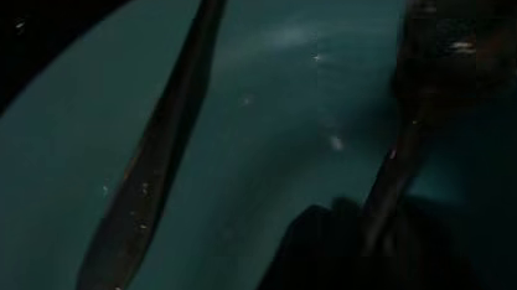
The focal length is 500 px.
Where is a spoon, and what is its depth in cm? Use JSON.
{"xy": [486, 1], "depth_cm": 10.4}
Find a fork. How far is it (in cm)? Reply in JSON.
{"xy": [120, 241], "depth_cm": 11.6}
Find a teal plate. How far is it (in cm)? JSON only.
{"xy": [283, 145], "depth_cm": 12.9}
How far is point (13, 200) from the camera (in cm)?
11.5
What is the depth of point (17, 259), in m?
0.11
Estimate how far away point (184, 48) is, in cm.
12.6
